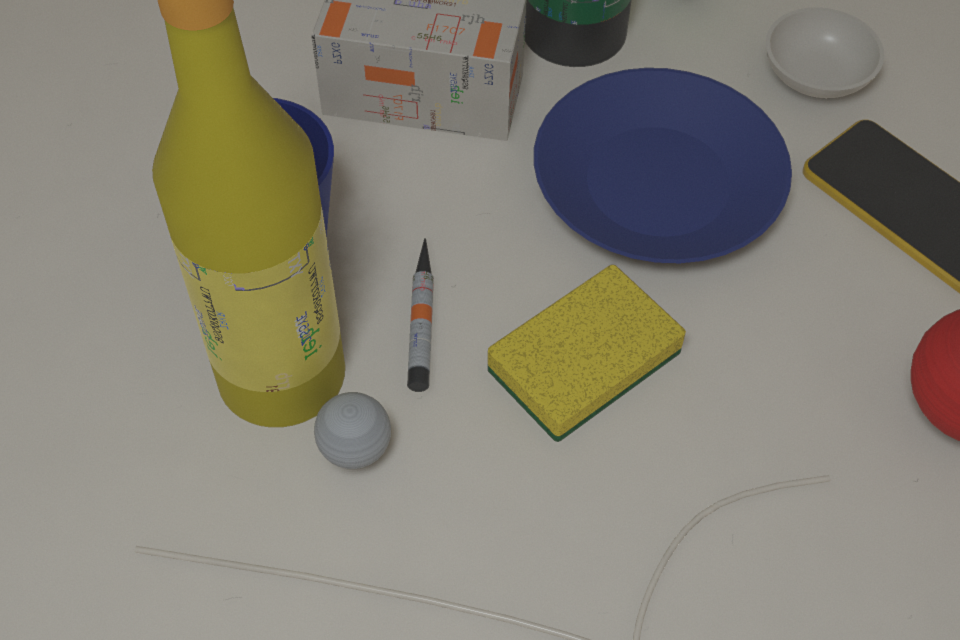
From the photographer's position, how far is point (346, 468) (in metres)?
0.707

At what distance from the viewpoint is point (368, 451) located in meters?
0.697

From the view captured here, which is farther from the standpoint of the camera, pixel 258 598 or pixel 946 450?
pixel 946 450

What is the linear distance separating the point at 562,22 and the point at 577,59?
0.035m

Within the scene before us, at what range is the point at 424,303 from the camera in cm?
77.2

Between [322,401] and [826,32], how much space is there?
45.3 centimetres

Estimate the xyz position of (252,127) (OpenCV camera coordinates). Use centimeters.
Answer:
(-10.0, -8.5, 56.5)

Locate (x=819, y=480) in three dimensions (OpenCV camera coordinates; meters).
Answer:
(0.190, 0.090, 0.717)

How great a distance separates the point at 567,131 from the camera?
847 mm

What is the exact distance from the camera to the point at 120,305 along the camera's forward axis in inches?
30.91

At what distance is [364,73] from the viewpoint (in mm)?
834

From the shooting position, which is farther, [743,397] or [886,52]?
[886,52]

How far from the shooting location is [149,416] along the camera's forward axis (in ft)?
2.432

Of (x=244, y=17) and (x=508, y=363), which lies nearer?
(x=508, y=363)

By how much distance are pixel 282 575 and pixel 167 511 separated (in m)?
0.077

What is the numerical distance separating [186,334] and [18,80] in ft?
0.839

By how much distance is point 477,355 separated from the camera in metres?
0.766
